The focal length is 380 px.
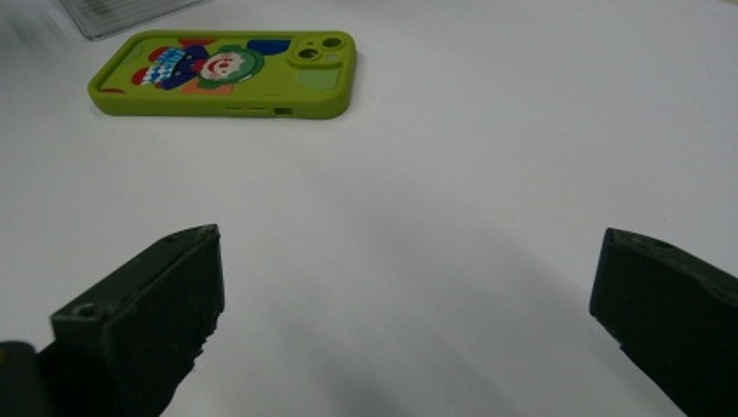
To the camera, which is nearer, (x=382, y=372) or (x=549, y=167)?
(x=382, y=372)

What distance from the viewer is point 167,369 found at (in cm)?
6.6

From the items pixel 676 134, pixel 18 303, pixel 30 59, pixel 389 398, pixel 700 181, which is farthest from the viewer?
pixel 30 59

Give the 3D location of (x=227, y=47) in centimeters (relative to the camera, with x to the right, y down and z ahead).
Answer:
(-9.2, -10.5, 24.5)

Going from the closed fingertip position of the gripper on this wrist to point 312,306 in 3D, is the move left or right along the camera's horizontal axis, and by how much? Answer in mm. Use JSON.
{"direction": "left", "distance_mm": 31}

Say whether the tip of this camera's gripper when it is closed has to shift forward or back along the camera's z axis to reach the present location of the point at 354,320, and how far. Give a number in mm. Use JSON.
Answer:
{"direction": "forward", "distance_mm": 30}

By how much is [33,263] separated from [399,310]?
159 mm

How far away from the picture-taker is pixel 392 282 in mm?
152

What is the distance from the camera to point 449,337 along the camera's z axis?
0.14 meters

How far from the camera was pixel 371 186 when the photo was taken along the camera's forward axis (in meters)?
0.18

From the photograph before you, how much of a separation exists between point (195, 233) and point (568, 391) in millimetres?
125

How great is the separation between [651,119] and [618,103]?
19mm

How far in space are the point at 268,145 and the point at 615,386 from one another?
0.18m

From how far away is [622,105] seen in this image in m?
0.21

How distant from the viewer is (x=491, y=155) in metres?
0.19

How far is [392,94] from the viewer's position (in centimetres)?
22.6

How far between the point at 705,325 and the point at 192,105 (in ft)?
0.76

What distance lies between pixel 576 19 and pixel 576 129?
0.12m

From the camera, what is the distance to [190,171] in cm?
19.3

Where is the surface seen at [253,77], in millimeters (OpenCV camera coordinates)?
(-68, -78, 223)

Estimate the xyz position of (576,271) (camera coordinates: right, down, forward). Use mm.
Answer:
(83, 26, 151)

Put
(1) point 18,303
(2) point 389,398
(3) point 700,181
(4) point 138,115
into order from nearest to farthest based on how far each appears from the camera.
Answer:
(2) point 389,398 → (1) point 18,303 → (3) point 700,181 → (4) point 138,115

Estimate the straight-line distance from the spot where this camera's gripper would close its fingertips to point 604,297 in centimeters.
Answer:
5.4

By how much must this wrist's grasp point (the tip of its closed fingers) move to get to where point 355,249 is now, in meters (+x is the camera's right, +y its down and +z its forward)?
(-0.014, 0.011, 0.049)

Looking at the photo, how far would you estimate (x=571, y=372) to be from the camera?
0.13m

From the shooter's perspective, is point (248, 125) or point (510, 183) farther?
point (248, 125)

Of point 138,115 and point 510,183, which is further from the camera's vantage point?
point 138,115
